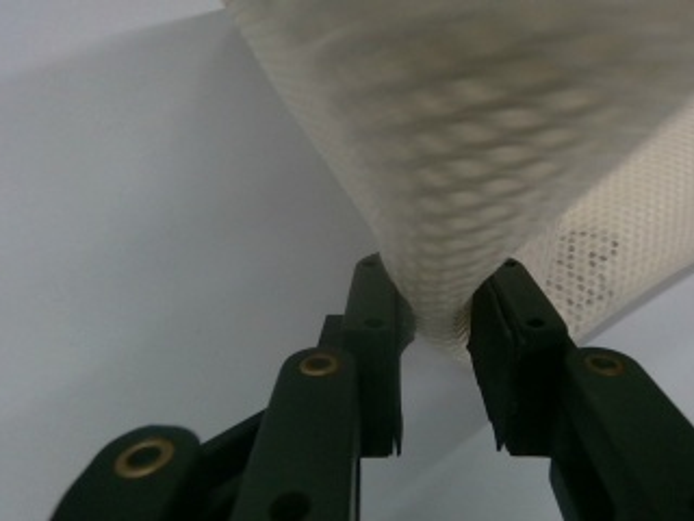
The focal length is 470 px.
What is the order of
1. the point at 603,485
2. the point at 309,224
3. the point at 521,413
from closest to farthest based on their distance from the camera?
the point at 603,485
the point at 521,413
the point at 309,224

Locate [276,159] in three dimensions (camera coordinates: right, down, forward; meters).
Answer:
(-0.030, -0.043, 0.206)

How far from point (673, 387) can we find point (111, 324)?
8.02 inches

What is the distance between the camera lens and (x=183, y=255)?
0.181 m

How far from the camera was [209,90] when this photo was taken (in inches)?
8.84

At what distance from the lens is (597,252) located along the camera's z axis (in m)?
0.172

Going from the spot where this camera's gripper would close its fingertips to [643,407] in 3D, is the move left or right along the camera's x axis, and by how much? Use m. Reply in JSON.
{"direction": "right", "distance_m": 0.019}

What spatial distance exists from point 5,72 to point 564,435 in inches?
10.33

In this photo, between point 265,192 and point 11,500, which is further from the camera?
point 265,192

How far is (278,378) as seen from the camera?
7.0 centimetres

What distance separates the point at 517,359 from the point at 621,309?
0.436 ft

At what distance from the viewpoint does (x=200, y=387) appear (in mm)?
157

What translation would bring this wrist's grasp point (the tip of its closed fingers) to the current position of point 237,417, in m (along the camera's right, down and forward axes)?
(-0.055, 0.042, 0.041)

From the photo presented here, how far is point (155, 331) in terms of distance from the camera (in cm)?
16.6

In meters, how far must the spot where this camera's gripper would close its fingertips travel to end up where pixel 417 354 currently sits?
0.062

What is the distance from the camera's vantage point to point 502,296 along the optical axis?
86mm

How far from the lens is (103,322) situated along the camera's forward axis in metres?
0.167

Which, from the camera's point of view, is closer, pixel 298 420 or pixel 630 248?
pixel 298 420

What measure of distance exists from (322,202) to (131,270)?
7.5 cm

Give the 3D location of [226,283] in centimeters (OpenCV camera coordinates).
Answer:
(-4.3, 0.8, 17.6)

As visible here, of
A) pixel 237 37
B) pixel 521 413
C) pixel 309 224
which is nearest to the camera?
pixel 521 413

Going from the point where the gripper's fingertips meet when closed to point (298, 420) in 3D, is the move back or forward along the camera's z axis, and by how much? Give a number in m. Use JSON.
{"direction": "back", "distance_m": 0.051}

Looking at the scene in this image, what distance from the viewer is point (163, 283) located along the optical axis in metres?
0.175

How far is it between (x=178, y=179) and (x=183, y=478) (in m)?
0.162

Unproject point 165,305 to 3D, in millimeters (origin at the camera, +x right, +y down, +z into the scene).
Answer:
(-63, 16, 171)

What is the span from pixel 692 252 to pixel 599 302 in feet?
0.182

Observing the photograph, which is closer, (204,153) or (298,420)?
(298,420)
